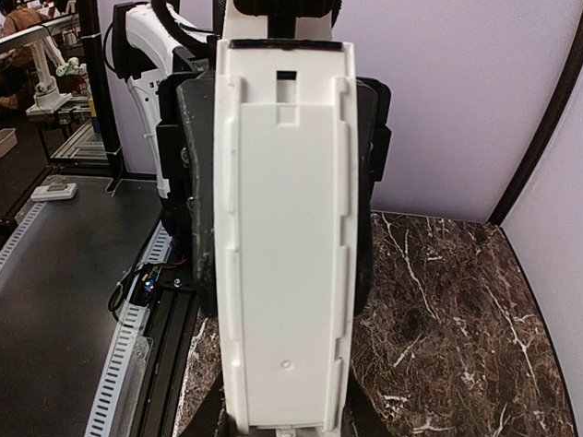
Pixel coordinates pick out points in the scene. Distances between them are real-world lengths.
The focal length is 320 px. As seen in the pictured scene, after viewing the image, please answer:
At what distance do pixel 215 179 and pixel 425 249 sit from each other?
2.155ft

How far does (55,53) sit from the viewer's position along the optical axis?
30.88 inches

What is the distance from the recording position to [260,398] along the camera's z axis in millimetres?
66

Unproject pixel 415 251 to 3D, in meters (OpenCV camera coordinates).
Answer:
(0.263, 0.069, 0.633)

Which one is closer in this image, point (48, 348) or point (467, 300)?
point (48, 348)

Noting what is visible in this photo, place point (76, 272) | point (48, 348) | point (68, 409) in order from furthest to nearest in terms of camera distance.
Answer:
point (76, 272), point (48, 348), point (68, 409)

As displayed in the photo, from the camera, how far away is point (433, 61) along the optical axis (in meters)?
0.519

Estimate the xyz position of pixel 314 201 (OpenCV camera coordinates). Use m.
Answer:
(0.004, -0.003, 0.062)

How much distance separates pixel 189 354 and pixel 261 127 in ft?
1.491

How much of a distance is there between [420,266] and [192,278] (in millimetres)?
440

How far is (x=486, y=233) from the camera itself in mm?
699

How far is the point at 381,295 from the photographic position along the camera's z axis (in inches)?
21.42

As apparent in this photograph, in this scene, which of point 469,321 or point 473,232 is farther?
point 473,232

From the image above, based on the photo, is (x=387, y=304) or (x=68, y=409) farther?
(x=387, y=304)

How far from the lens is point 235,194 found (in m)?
0.061

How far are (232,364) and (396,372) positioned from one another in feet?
1.520

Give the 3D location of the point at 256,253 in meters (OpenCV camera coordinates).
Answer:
(-0.007, 0.007, 0.062)

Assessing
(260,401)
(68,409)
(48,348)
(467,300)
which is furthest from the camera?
(467,300)

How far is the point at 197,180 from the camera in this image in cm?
7.8

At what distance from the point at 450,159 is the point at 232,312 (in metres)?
0.732

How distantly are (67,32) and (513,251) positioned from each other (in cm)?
130.3

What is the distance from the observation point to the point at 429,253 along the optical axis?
2.067 ft

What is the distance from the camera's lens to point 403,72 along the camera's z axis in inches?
21.22
